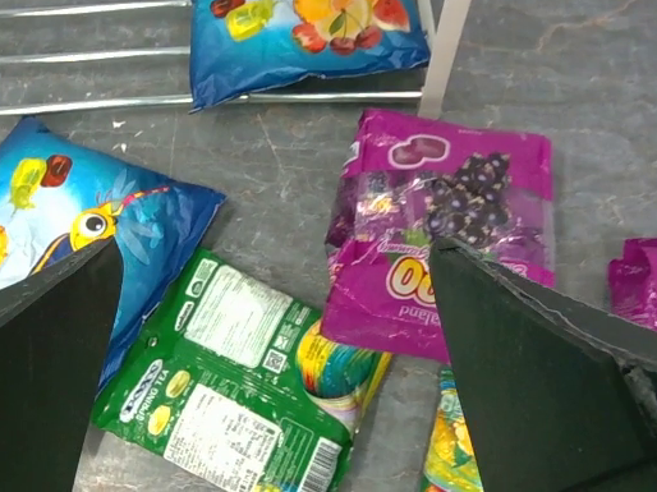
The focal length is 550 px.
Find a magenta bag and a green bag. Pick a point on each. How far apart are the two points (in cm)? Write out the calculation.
Magenta bag: at (437, 225), depth ~ 34.9 cm
Green bag: at (252, 369), depth ~ 34.7 cm
Difference across the image ~ 14.8 cm
Depth difference = 34.9 - 34.7 = 0.2 cm
Distance = sqrt(difference across the image**2 + depth difference**2) = sqrt(14.8**2 + 0.2**2) = 14.8 cm
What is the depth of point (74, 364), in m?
0.12
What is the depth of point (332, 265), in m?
0.37
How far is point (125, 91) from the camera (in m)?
0.49
